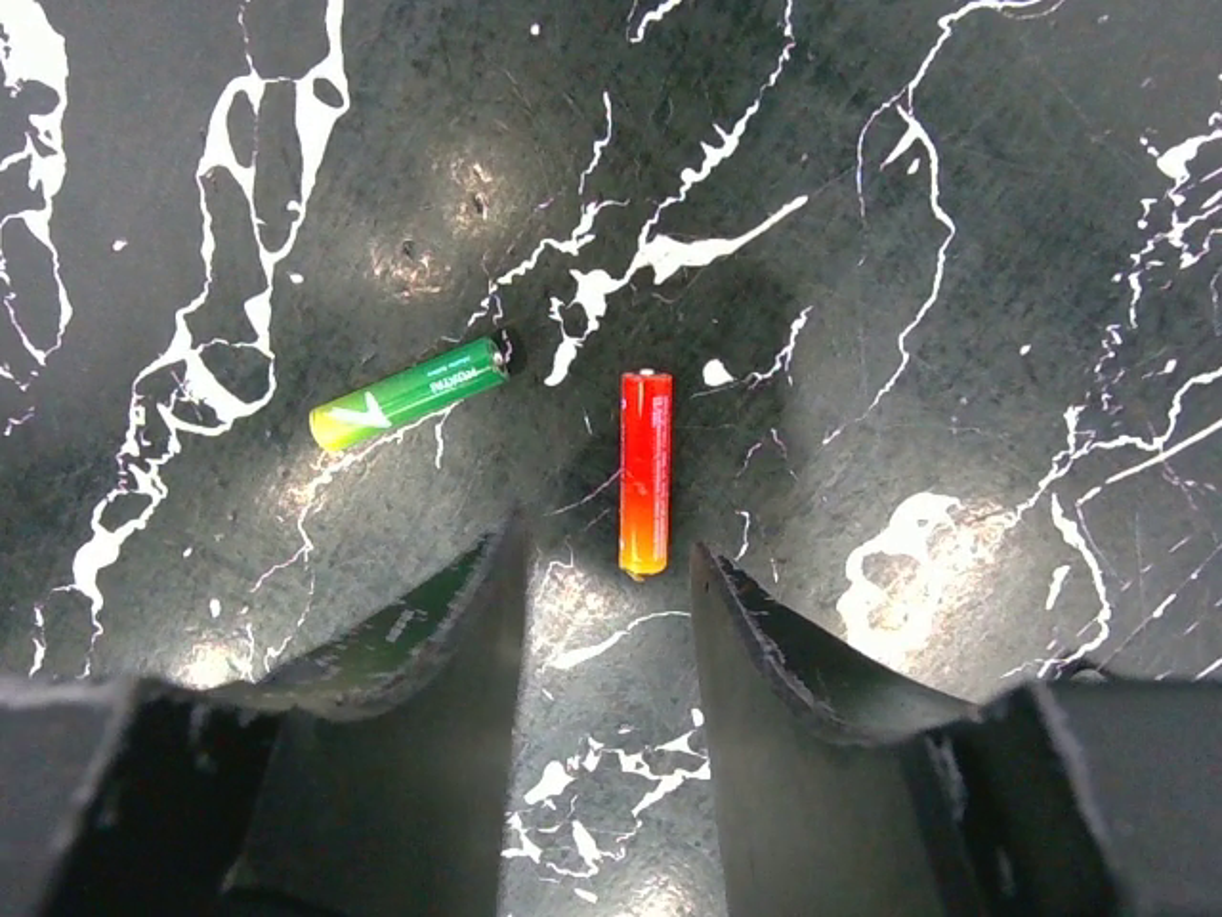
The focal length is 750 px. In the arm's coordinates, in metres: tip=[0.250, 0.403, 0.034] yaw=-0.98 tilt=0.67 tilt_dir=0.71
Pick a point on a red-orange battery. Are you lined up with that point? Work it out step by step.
Red-orange battery: at (646, 396)
Spot straight below the gripper: (616, 543)
Error right in the picture ≈ 0.007 m
Error up in the picture ≈ 0.032 m
Picture right, in the arm's axes = (cos(yaw), sin(yaw)) = (cos(-0.98), sin(-0.98)) = (0.557, -0.830)
Picture up, in the arm's axes = (-sin(yaw), cos(yaw)) = (0.830, 0.557)
Move = error right × picture right + error up × picture up = 0.007 × (0.557, -0.830) + 0.032 × (0.830, 0.557) = (0.030, 0.012) m
Target = tip + move = (0.250, 0.403) + (0.030, 0.012) = (0.280, 0.415) m
Length of the move = √(0.030² + 0.012²) = 0.032 m
Lined up (within 0.02 m)? 0.032 ≥ 0.02, so no
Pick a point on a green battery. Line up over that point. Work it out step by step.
Green battery: at (468, 371)
Spot straight below the gripper: (616, 543)
Error right in the picture ≈ -0.029 m
Error up in the picture ≈ 0.038 m
Picture right, in the arm's axes = (cos(yaw), sin(yaw)) = (cos(-0.98), sin(-0.98)) = (0.557, -0.830)
Picture up, in the arm's axes = (-sin(yaw), cos(yaw)) = (0.830, 0.557)
Move = error right × picture right + error up × picture up = -0.029 × (0.557, -0.830) + 0.038 × (0.830, 0.557) = (0.015, 0.045) m
Target = tip + move = (0.250, 0.403) + (0.015, 0.045) = (0.265, 0.448) m
Length of the move = √(0.015² + 0.045²) = 0.047 m
Lined up already (within 0.02 m)? 0.047 ≥ 0.02, so no
